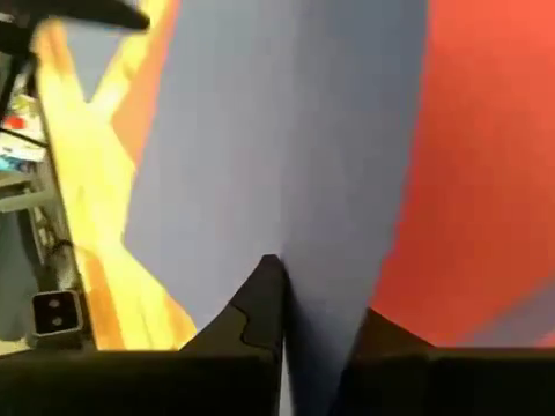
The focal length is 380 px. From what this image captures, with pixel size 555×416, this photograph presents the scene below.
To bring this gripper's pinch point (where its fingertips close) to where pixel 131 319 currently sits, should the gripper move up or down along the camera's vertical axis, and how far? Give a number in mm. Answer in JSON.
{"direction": "down", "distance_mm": 76}

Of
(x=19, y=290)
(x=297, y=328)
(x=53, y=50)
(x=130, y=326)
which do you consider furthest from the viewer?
(x=19, y=290)

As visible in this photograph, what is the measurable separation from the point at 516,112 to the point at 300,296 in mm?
119

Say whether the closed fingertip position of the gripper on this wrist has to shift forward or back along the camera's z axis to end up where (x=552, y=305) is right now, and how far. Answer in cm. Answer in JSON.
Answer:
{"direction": "forward", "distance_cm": 2.5}

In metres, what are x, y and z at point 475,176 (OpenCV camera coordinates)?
(0.078, -0.013, 0.153)

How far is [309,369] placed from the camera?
76 mm

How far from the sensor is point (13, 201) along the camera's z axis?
48.75 inches

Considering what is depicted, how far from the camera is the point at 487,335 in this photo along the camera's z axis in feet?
0.48

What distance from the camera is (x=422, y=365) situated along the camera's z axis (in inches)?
1.52

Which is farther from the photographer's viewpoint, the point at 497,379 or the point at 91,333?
the point at 91,333

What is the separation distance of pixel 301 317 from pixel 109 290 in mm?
307

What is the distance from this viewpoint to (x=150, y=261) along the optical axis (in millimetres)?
290

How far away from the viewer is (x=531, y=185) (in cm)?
14.1

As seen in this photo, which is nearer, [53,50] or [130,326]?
[130,326]

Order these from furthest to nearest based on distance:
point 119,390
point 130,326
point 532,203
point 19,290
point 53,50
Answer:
point 19,290 → point 53,50 → point 130,326 → point 532,203 → point 119,390

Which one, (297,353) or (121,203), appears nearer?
(297,353)

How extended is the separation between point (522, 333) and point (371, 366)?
11.9 centimetres

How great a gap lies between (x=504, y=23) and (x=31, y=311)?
1.312 feet

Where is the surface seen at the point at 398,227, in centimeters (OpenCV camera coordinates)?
(5.4, 0.8, 17.2)

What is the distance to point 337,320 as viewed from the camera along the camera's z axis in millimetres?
67

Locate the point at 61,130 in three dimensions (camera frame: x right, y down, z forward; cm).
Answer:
(-26.6, -9.7, 44.2)

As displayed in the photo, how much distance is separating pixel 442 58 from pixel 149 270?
24.4 cm

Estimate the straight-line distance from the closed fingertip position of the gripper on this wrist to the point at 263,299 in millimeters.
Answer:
36

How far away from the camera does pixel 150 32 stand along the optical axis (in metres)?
0.32

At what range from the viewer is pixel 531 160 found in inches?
5.59

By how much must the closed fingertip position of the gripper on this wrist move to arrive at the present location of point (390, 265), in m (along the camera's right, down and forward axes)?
(0.048, 0.007, 0.062)

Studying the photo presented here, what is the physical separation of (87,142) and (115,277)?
0.16 meters
